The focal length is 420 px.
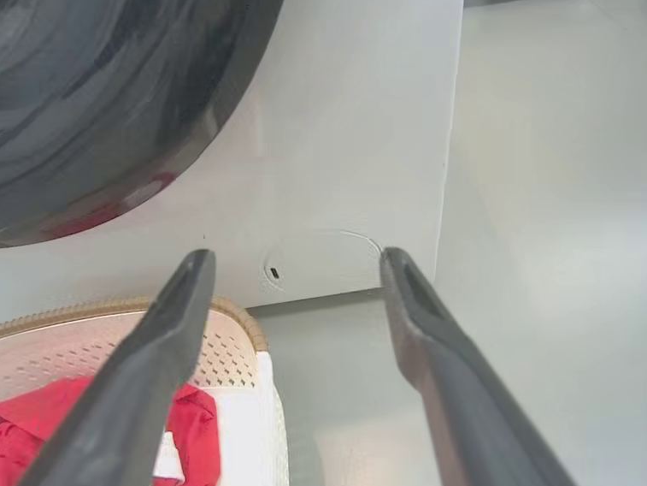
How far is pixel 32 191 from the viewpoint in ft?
0.839

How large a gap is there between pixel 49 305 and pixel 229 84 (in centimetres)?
32.0

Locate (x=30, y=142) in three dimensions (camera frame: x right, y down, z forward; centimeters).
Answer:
(-16.8, -5.8, 23.8)

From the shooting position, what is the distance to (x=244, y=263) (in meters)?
0.396

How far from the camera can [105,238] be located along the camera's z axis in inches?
13.66

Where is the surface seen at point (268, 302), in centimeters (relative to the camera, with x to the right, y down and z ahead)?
(-5.9, 6.4, 45.2)

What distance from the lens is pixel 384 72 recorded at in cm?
26.9

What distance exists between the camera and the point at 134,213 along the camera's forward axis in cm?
33.1

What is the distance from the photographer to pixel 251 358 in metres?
0.334

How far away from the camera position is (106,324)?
13.59 inches

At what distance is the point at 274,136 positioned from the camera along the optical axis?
292 millimetres

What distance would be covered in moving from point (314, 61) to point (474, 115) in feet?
1.526

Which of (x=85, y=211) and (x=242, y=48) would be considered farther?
(x=85, y=211)

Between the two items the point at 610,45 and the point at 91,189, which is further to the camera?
the point at 610,45

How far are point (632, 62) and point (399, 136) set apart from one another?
1.985ft

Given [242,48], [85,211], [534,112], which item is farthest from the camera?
[534,112]

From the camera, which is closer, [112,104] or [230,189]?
[112,104]

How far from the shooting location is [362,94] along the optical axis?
278 millimetres

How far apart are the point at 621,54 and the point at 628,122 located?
7.33 inches

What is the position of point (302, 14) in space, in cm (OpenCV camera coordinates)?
(-1.1, -12.5, 23.4)

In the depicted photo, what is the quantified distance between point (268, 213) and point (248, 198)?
0.076 ft

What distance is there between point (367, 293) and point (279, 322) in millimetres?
106

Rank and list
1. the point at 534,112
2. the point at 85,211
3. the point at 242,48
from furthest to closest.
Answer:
the point at 534,112 > the point at 85,211 > the point at 242,48
